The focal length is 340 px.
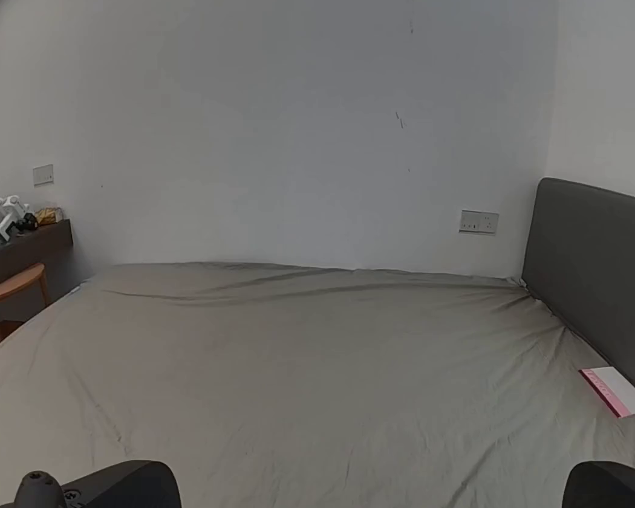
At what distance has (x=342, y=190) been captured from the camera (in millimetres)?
1407

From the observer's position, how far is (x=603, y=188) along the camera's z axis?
0.872m

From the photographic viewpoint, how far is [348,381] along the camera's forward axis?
0.757 metres

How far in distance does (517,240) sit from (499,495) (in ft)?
4.073

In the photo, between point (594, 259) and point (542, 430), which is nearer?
point (542, 430)

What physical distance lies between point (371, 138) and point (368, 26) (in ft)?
1.577

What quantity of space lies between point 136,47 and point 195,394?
149.3 cm

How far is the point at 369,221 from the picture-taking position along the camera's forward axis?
1434 mm

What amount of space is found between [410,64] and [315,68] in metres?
0.377

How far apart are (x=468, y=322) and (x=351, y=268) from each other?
60.2 centimetres

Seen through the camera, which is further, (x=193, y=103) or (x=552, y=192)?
(x=193, y=103)

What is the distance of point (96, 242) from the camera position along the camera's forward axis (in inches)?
61.47

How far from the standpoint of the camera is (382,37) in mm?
1214

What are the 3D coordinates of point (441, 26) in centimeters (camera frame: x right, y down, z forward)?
(46.0, -96.2, 117.4)

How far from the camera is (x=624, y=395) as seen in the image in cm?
59.7

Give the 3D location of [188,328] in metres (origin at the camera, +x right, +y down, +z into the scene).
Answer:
(-0.398, 0.214, 0.995)

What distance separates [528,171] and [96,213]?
204.1 centimetres

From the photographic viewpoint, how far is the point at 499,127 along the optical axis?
1.264 metres

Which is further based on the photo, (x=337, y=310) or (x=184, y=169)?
(x=184, y=169)

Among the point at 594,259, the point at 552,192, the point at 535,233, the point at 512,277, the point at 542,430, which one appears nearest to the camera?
the point at 542,430

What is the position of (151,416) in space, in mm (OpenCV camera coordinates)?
(-370, 329, 633)

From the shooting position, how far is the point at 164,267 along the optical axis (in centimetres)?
150.5

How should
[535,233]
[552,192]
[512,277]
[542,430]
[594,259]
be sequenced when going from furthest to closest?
1. [512,277]
2. [535,233]
3. [552,192]
4. [594,259]
5. [542,430]
